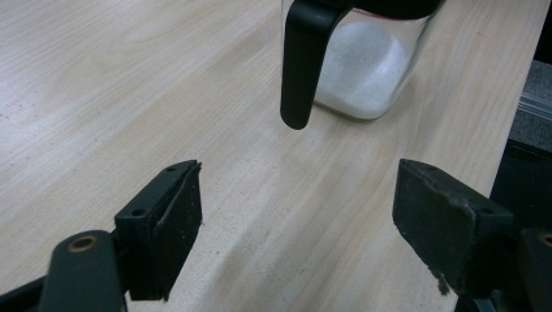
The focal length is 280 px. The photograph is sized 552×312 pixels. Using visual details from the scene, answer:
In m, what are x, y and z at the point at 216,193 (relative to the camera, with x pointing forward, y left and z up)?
(0.145, 0.030, -0.019)

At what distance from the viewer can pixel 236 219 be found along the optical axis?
0.14 m

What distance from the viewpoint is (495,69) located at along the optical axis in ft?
0.65

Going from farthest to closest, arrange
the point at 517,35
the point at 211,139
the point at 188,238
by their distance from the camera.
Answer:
1. the point at 517,35
2. the point at 211,139
3. the point at 188,238

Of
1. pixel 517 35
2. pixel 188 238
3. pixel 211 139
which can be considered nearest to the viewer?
pixel 188 238

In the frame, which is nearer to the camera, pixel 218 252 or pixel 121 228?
pixel 121 228

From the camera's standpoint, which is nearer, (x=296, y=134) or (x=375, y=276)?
(x=375, y=276)

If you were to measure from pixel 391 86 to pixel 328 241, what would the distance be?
89 mm

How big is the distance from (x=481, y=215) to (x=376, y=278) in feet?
0.23

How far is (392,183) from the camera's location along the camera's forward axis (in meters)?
0.15

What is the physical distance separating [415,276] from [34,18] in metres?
0.33

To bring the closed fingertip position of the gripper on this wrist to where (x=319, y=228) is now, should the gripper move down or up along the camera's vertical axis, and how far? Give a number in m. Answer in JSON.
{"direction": "down", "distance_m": 0.027}

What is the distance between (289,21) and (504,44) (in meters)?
0.20

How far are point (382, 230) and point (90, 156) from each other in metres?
0.16

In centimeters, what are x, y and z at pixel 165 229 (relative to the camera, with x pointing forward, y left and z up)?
(7.0, 2.7, -1.8)

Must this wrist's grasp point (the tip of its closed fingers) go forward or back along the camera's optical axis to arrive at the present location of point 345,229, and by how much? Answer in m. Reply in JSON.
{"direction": "forward", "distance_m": 0.021}

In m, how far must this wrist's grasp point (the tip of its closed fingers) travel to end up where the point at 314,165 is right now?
0.04

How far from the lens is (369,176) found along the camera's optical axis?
0.15m

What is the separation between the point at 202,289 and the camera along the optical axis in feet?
0.39

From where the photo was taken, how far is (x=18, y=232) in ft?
0.44

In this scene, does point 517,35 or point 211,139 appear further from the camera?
point 517,35

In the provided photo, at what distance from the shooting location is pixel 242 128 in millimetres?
168

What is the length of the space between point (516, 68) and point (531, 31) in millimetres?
54

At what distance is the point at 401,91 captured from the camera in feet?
0.60

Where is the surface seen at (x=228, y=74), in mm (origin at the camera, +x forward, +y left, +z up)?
(194, 33, 56)

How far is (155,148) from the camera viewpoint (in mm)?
160

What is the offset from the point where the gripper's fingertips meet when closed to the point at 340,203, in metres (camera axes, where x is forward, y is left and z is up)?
(0.028, -0.023, -0.016)
